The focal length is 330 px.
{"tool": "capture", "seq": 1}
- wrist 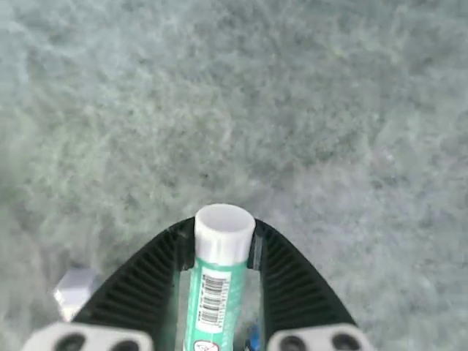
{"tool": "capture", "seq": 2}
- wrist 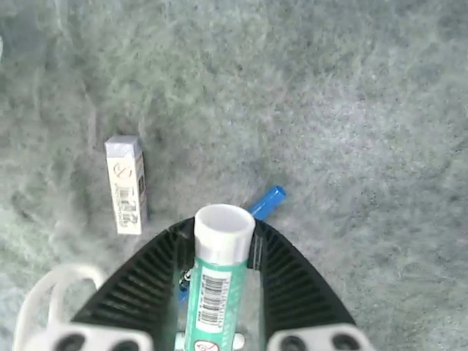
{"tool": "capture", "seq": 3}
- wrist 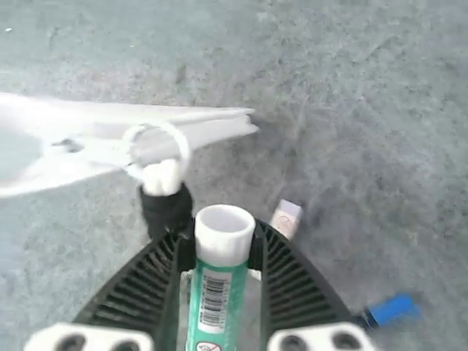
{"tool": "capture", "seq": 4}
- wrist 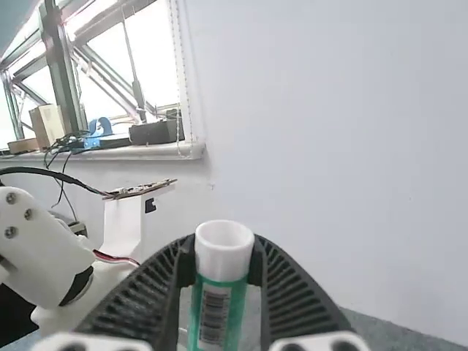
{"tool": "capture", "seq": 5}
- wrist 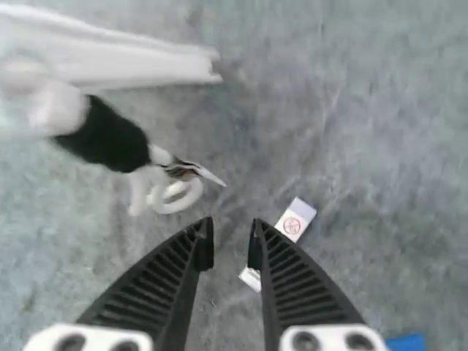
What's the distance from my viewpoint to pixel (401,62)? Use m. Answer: 0.245m or so.
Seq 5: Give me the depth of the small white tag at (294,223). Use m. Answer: Roughly 0.203m from the viewpoint.
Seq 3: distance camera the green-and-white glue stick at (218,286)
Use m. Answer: 0.121m from the camera.
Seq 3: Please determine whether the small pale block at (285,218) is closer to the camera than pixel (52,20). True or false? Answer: true
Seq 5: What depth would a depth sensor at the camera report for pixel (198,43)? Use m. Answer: Roughly 0.292m from the viewpoint.
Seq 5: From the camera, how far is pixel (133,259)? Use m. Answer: Pixel (133,259) sits about 0.231m away.
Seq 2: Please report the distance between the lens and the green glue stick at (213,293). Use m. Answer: Somewhere near 0.121m.
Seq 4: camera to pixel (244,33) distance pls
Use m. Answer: It's roughly 0.596m from the lens.
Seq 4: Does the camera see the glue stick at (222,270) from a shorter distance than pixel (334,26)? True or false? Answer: true
